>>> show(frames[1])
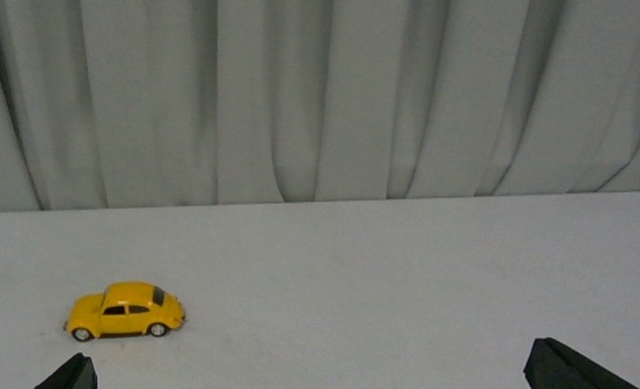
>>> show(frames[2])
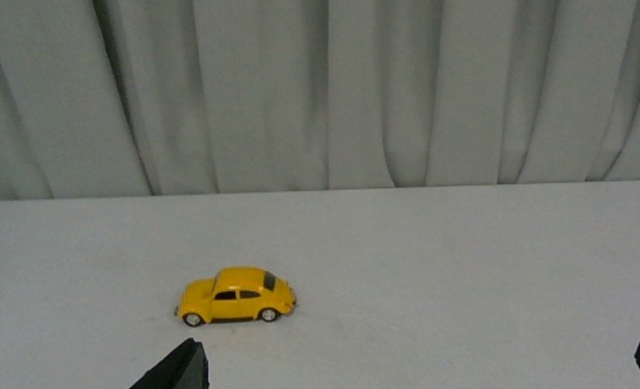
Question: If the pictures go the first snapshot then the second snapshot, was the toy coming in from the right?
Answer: No.

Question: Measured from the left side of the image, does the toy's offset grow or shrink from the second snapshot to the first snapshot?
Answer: Shrink.

